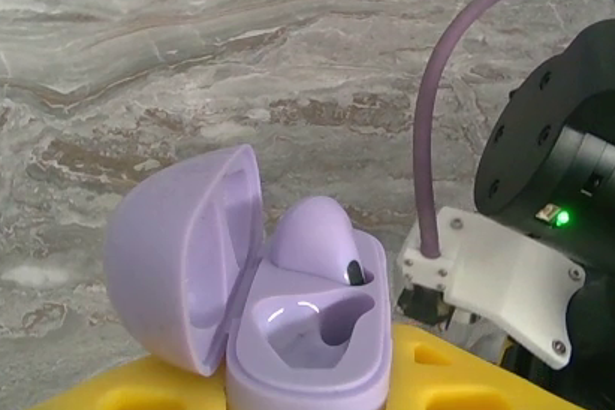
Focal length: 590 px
### Which way should the lid slide to reach the farther side edge of the photo, left or right?
right

### Which of the two gets the smaller horizontal pixel coordinate, the lid or the earbud at <313, 238>?
the lid

### Suppose the lavender charging case at <196, 288> gets nudged to the left in the picture; would it end up more centred?
no

